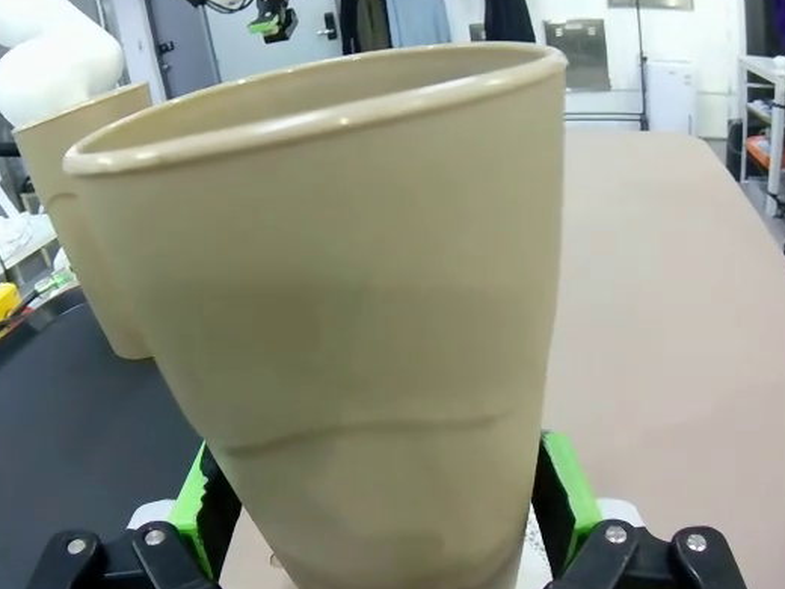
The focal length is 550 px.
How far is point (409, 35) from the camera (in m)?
3.33
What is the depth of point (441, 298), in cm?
6.7
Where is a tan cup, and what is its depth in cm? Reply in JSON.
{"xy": [331, 234], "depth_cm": 6.0}
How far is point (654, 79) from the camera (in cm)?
302.7
